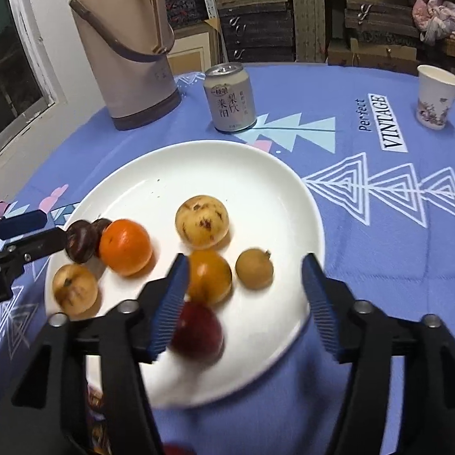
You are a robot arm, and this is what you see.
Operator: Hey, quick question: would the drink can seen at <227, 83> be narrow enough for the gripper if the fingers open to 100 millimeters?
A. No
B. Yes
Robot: B. Yes
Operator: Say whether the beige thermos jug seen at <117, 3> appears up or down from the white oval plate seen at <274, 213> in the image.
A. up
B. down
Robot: A. up
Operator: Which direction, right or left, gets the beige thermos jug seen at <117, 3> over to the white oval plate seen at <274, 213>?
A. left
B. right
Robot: B. right
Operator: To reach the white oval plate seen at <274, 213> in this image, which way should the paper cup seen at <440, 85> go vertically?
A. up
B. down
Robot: B. down
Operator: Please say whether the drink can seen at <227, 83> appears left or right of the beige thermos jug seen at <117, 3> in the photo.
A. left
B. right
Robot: B. right
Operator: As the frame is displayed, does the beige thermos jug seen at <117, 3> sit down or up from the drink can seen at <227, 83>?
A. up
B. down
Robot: A. up
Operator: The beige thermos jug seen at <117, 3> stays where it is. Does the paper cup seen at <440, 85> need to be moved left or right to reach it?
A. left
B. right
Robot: A. left
